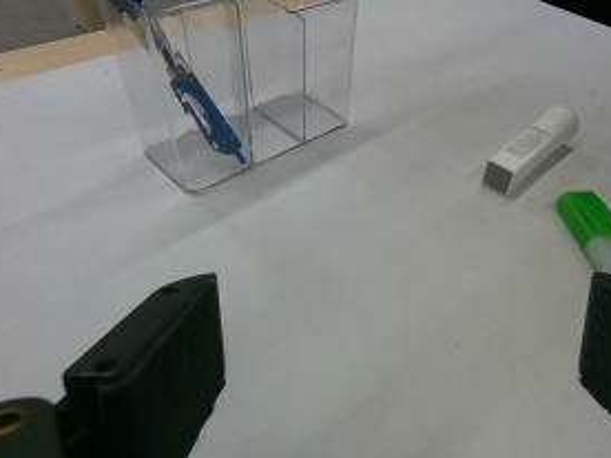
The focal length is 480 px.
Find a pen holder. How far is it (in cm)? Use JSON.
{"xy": [235, 65], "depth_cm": 24.3}
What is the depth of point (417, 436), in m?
0.19
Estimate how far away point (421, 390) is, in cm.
20.5
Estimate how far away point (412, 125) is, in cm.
34.7
